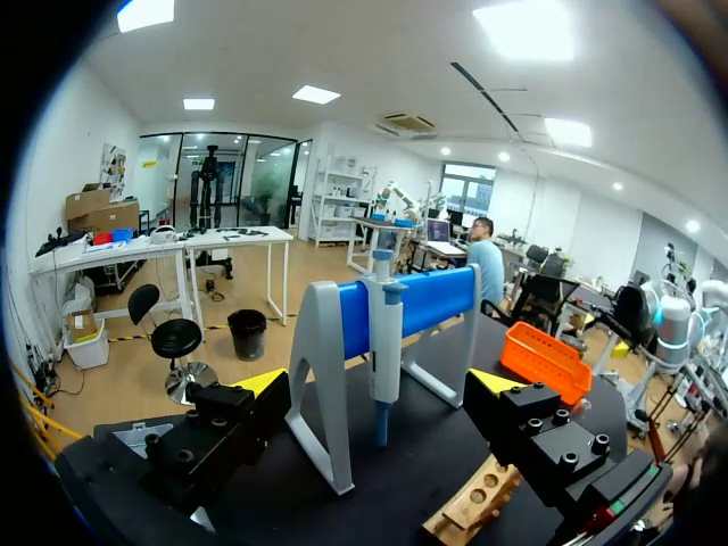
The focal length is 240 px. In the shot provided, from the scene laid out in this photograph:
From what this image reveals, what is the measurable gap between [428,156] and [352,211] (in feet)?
8.561

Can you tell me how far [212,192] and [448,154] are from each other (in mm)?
4851

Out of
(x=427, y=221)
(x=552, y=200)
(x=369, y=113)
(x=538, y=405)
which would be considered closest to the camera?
(x=538, y=405)

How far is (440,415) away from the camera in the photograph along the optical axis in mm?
397

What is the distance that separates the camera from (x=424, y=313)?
11.22 inches

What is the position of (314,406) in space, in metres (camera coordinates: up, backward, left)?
(-0.212, -0.373, 0.107)

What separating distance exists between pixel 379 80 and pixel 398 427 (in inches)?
128.38

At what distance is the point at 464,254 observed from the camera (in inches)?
84.71

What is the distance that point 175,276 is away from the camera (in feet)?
7.259

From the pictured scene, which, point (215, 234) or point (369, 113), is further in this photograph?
point (369, 113)

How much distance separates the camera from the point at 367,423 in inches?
14.24

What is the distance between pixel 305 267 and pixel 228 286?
3.830 feet

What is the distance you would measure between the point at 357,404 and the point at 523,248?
478.9 cm

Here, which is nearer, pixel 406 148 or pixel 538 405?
pixel 538 405

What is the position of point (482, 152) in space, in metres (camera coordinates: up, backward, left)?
(2.683, -4.043, -2.168)

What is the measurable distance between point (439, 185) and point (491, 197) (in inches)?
62.12

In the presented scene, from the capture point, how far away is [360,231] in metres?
5.023

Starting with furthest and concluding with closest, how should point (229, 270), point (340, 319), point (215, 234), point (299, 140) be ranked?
1. point (299, 140)
2. point (229, 270)
3. point (215, 234)
4. point (340, 319)

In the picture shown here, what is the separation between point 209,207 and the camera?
7.209ft

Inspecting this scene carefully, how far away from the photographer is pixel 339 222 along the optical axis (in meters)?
4.638

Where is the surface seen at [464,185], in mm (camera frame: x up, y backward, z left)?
(2451, -5357, -2191)

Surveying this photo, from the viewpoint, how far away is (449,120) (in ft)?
9.846

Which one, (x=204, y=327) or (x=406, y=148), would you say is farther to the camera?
(x=406, y=148)
